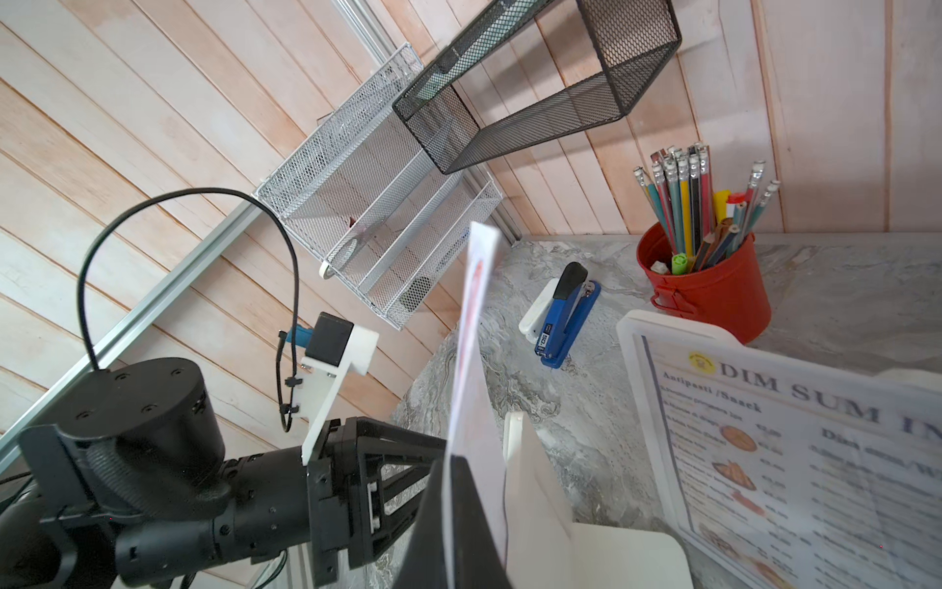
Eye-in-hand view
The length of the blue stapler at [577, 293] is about 6in.
